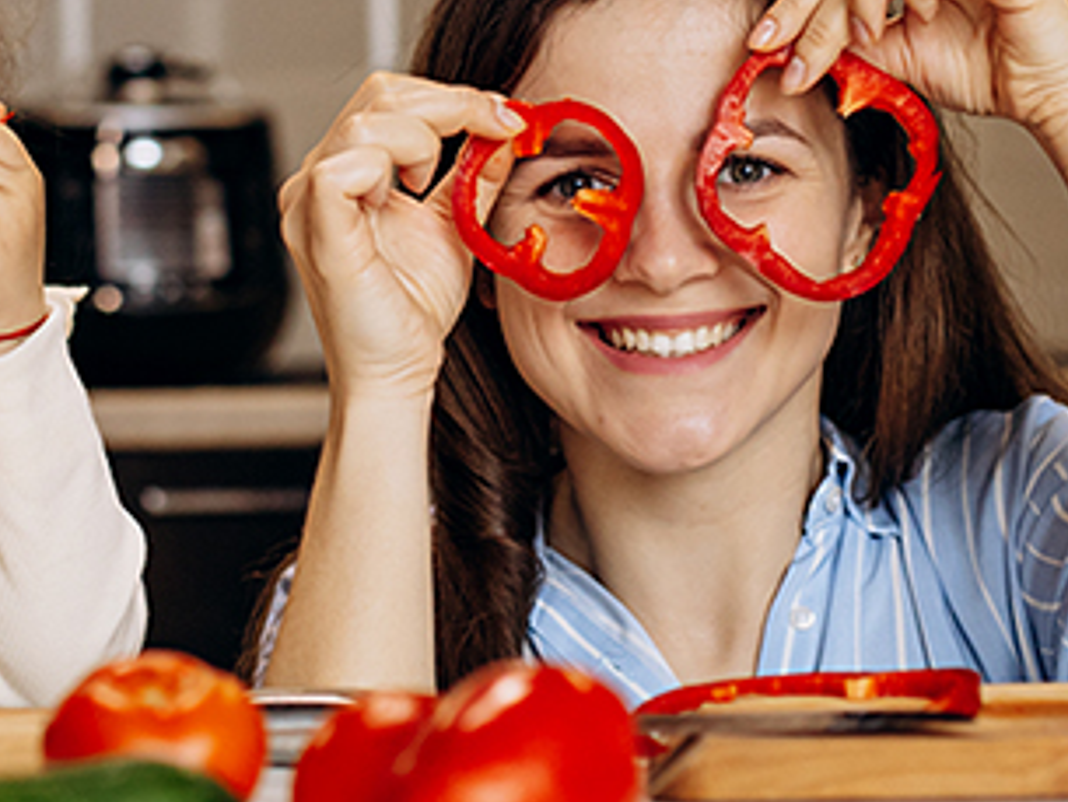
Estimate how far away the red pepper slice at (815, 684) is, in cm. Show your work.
Opposite edges: (645, 701), (982, 701)
True size ~ 15.2 cm
Apparent size = 982 - 645 = 337 px
Focal length ~ 2060 px
Depth = focal length * true size / apparent size = 2060 * 15.2 / 337 = 92.9 cm
